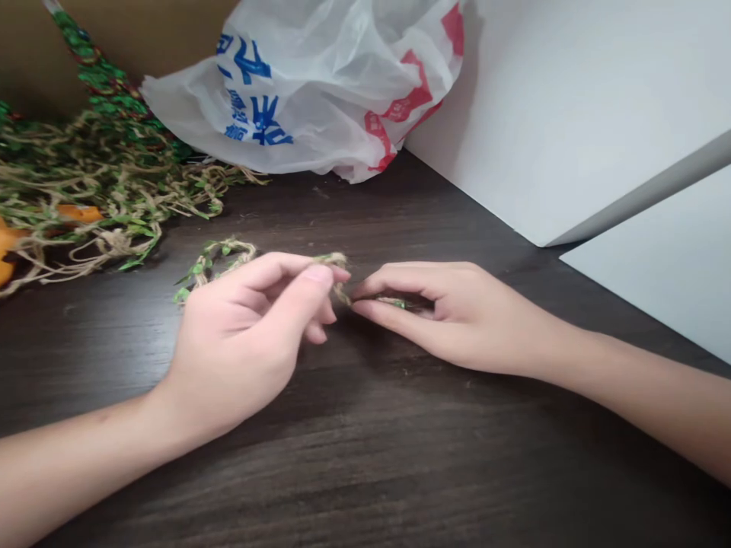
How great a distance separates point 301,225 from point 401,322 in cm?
18.6

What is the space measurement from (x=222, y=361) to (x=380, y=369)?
0.391ft

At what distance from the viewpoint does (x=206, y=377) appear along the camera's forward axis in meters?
0.093

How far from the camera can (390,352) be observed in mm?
189

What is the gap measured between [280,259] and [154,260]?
0.184 m

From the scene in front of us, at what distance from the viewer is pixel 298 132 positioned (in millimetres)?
263

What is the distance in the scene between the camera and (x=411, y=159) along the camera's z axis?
39.6 centimetres

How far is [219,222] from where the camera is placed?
256 mm

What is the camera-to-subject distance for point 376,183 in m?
0.340

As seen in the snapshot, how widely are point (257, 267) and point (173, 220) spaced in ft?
0.735

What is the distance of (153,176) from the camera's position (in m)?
0.258

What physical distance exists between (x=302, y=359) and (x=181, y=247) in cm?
19.6

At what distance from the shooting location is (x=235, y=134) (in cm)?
23.4

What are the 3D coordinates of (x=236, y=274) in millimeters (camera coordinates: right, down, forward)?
(-66, 0, 114)

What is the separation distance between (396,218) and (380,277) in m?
0.163

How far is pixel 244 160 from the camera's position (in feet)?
0.938

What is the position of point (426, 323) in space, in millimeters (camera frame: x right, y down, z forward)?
(35, 40, 153)

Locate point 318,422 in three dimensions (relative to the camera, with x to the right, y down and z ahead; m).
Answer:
(-0.031, 0.125, 0.151)
